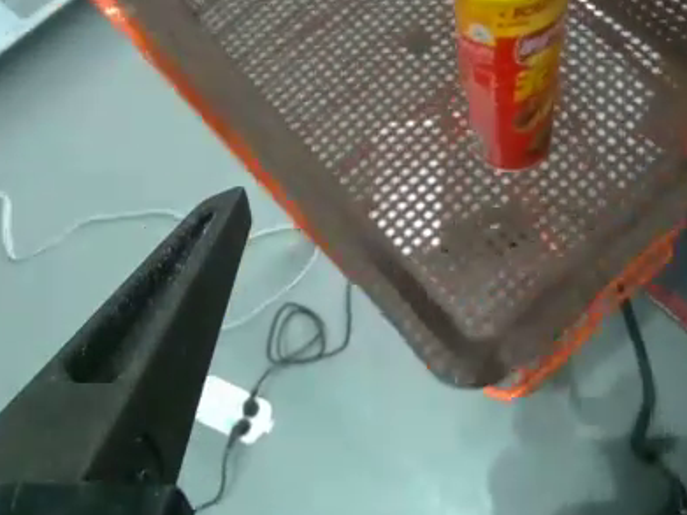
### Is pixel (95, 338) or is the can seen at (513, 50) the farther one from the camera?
the can seen at (513, 50)

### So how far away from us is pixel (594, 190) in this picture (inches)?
18.2 in

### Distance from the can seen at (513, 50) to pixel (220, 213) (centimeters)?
28.1 cm

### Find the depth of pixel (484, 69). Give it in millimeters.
367 mm

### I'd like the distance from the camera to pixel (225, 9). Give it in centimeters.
60.3 cm

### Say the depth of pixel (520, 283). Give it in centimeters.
46.3 cm

